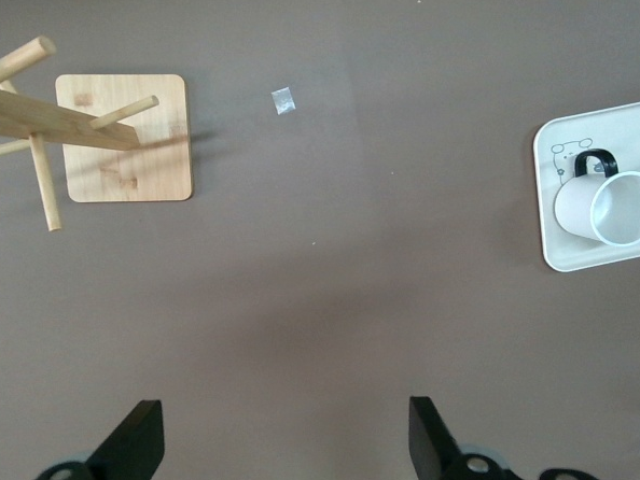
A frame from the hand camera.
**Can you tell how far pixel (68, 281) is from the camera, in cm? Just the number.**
56.9

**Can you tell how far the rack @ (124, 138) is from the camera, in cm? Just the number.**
49.1

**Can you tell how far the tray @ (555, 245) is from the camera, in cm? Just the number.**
60.6

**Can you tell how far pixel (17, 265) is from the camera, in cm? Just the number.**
56.1

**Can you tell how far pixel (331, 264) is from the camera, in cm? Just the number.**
59.0

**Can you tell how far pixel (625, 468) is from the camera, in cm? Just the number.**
67.8

